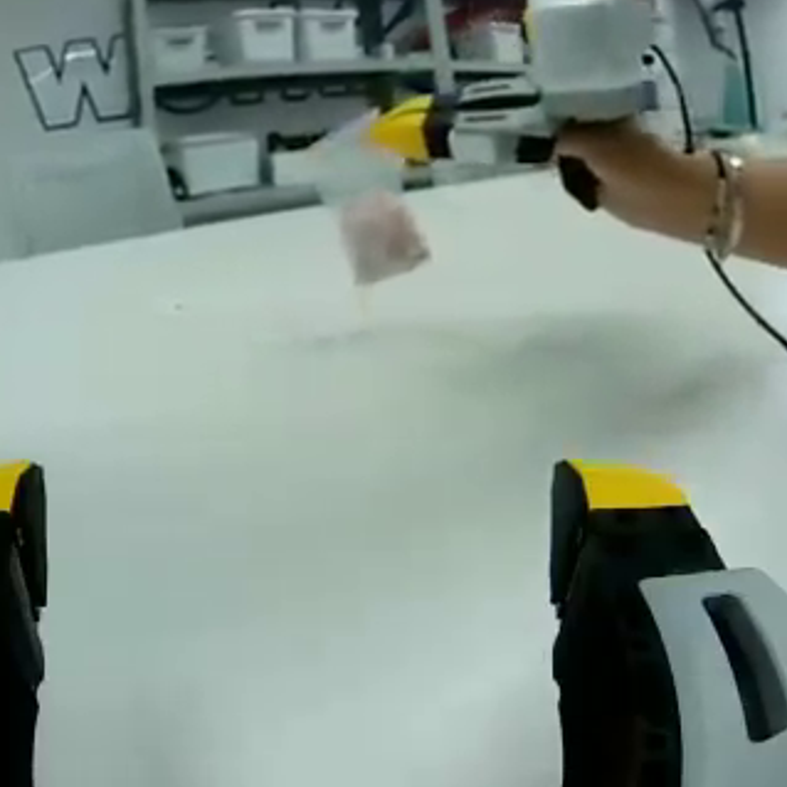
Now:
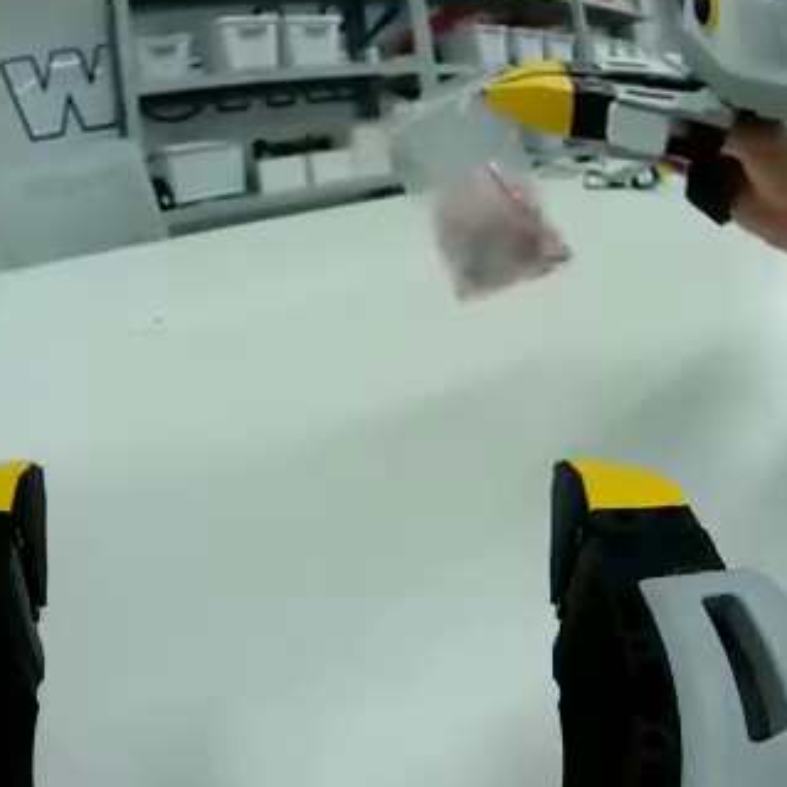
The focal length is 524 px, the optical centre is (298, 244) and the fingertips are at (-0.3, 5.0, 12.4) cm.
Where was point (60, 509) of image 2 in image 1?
[63, 501]
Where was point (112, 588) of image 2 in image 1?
[120, 571]
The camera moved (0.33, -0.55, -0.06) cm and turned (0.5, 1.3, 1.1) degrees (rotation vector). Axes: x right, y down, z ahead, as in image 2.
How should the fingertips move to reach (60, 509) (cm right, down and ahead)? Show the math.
Match in image 1: (63, 501)
Lens distortion: too large to triangulate
Depth by eye ≈ 22.2 cm
Right of the camera ≈ -12.1 cm
Down from the camera ≈ 13.5 cm
From the fingertips = (right, down, depth) - fingertips = (-12.1, 13.5, 22.2) - (-0.3, 5.0, 12.4) = (-11.8, 8.5, 9.8) cm
Between the fingers? no
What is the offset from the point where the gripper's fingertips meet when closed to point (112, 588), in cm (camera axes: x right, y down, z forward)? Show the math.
Match in image 1: (120, 571)
Lens distortion: too large to triangulate
Depth by eye ≈ 16.9 cm
Right of the camera ≈ -7.5 cm
Down from the camera ≈ 13.9 cm
From the fingertips = (right, down, depth) - fingertips = (-7.5, 13.9, 16.9) - (-0.3, 5.0, 12.4) = (-7.2, 8.9, 4.5) cm
Between the fingers? no
